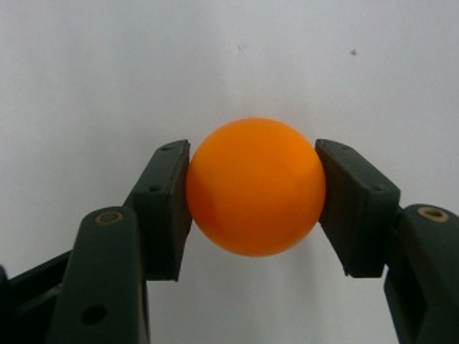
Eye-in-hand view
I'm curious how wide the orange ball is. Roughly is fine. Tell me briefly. The true width of the orange ball is 0.04m.
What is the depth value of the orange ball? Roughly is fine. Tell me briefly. The orange ball has a depth from the camera of 0.08m.
